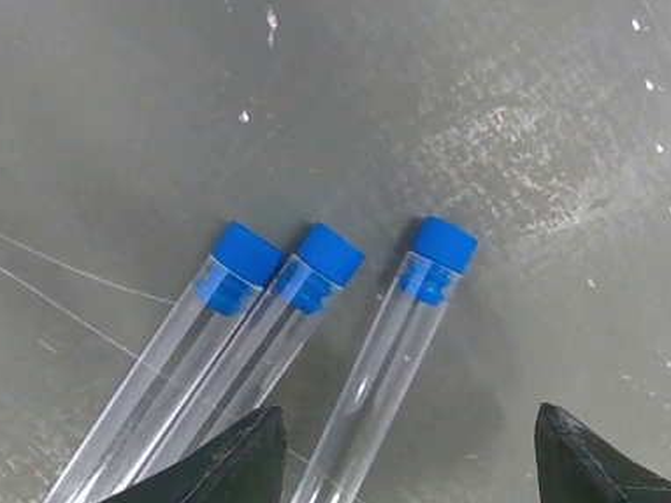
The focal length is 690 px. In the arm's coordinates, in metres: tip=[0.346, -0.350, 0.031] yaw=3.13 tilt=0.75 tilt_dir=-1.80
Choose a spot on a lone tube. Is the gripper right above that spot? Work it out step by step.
Lone tube: at (366, 398)
Where the gripper would land: (397, 411)
Gap right in the picture: about -0.007 m
Gap up in the picture: about 0.003 m
Picture right, in the arm's axes = (cos(yaw), sin(yaw)) = (cos(3.13), sin(3.13)) = (-1.000, 0.012)
Picture up, in the arm's axes = (-sin(yaw), cos(yaw)) = (-0.012, -1.000)
Move = gap right * picture right + gap up * picture up = -0.007 * (-1.000, 0.012) + 0.003 * (-0.012, -1.000) = (0.007, -0.003) m
Goal = tip + move = (0.346, -0.350) + (0.007, -0.003) = (0.353, -0.353) m
Distance to move = sqrt(0.007^2 + (-0.003)^2) = 0.008 m
Lined up (within 0.02 m)? 0.008 < 0.02, so yes
